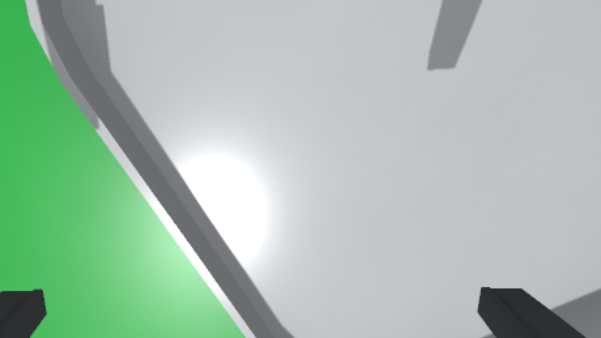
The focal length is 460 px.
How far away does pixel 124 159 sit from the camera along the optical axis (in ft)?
0.45

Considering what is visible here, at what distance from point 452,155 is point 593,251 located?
77 millimetres

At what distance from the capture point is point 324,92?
15.5 cm

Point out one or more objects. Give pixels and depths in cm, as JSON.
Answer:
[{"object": "tray", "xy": [386, 132], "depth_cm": 16.4}]

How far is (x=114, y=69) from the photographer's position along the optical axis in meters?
0.14

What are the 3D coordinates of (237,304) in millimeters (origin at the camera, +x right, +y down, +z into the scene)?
(-24, 50, 170)

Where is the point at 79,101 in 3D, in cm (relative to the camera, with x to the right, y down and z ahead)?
(-6.4, -2.0, 12.9)

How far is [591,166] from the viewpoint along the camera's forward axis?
179 millimetres

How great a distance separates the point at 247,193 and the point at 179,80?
4.7 cm

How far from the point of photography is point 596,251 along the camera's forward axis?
196 mm

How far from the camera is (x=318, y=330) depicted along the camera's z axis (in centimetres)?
19.6

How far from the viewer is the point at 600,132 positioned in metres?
0.17

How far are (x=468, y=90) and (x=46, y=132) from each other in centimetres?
14.4

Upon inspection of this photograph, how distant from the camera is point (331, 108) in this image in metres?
0.16

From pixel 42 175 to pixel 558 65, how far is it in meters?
0.18
